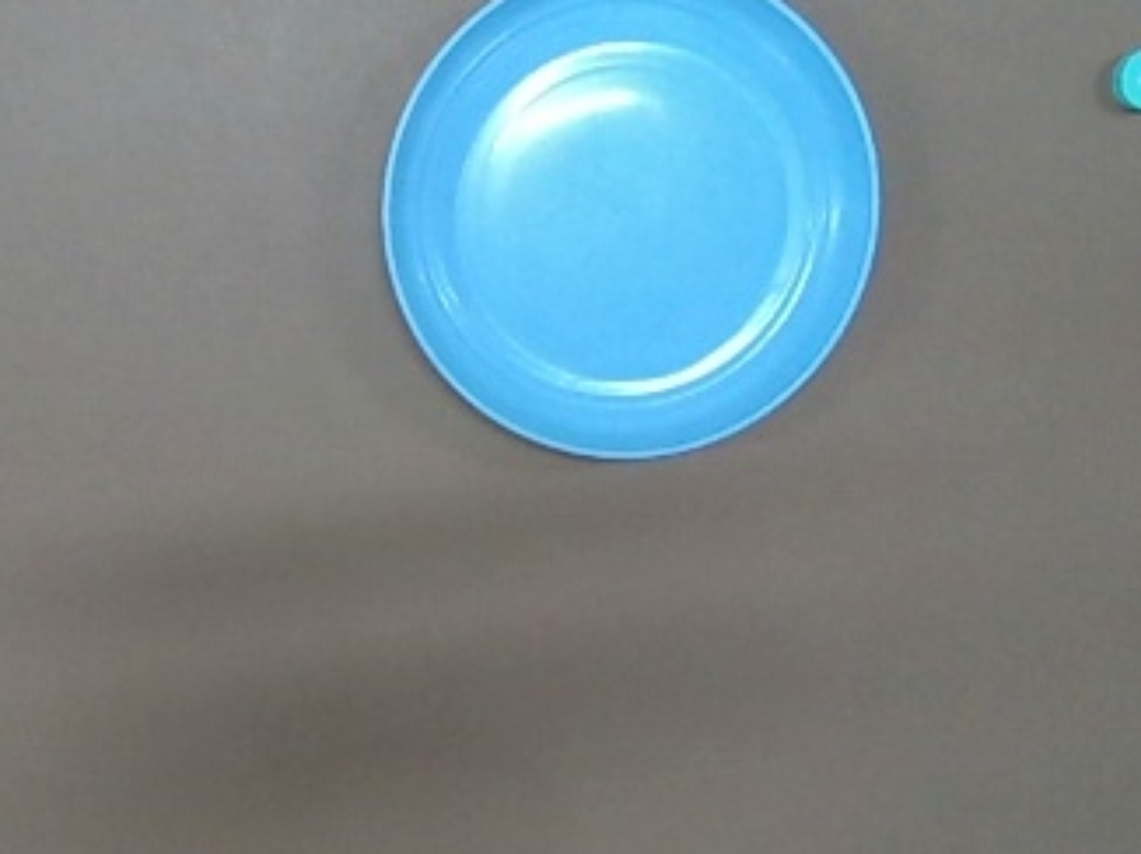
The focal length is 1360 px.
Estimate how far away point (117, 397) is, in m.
0.567
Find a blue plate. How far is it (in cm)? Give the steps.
Location: (635, 166)
Edges: (386, 206), (876, 206)
Span in the image = 876 - 386 = 490 px
Real span ≈ 19.5 cm
Depth = focal length * real span / span in the image = 1360 * 19.5 / 490 = 54.1 cm
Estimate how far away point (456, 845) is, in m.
0.599
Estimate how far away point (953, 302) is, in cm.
56.6
